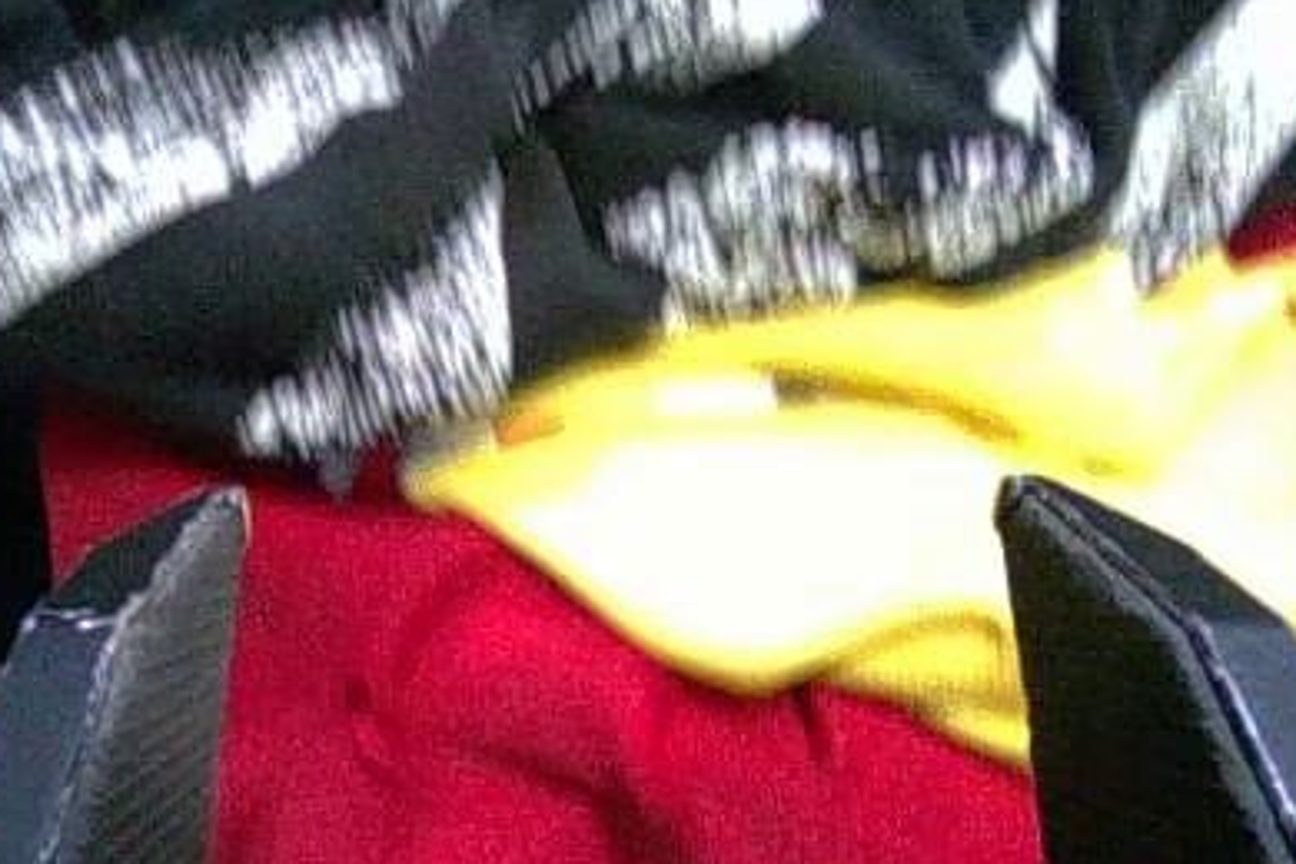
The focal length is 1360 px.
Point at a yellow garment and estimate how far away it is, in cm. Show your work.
Pixel: (762, 496)
Opposite edges: (878, 293), (928, 719)
Size in the image = sqrt((928 - 878)^2 + (719 - 293)^2) = 429 px
Actual size ≈ 7.3 cm
Distance from the camera = focal length * actual size / size in the image = 1360 * 7.3 / 429 = 23.1 cm
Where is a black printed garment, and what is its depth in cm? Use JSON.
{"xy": [460, 64], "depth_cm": 18.8}
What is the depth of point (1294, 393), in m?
0.25
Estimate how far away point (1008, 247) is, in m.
0.23
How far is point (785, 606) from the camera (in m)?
0.21
